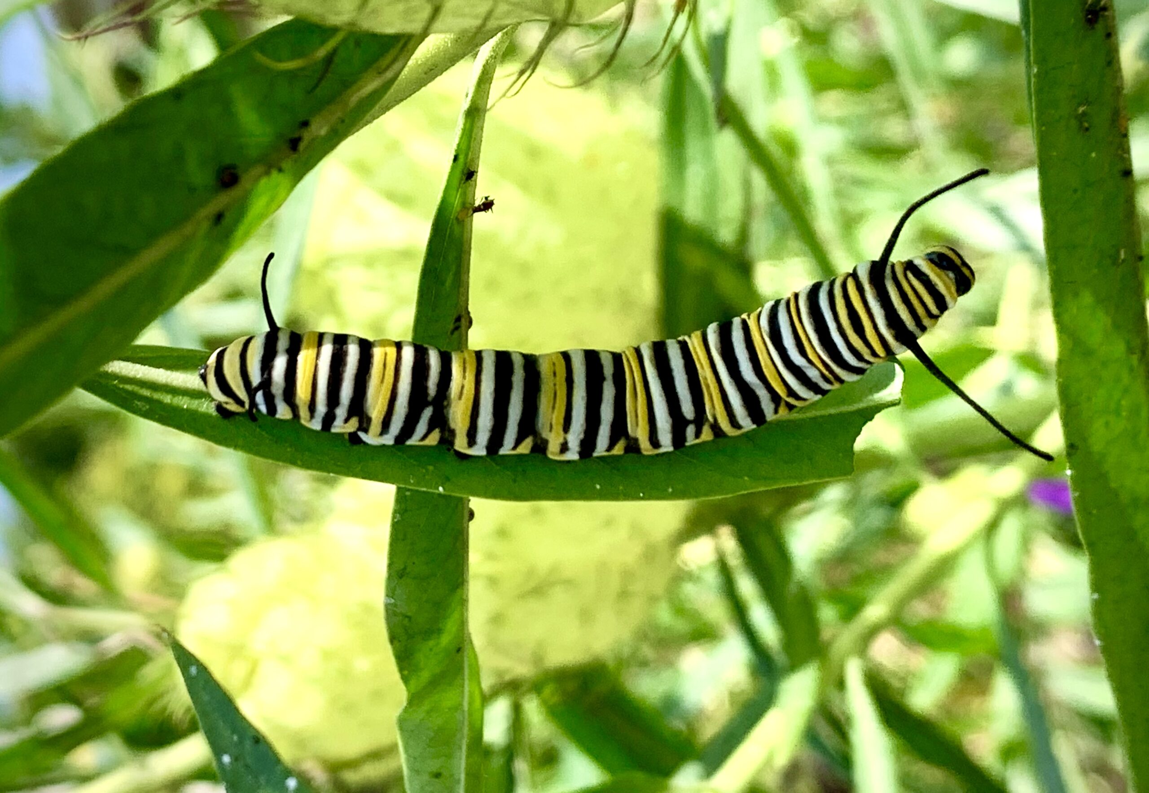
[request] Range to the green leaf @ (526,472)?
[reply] 0.088 meters
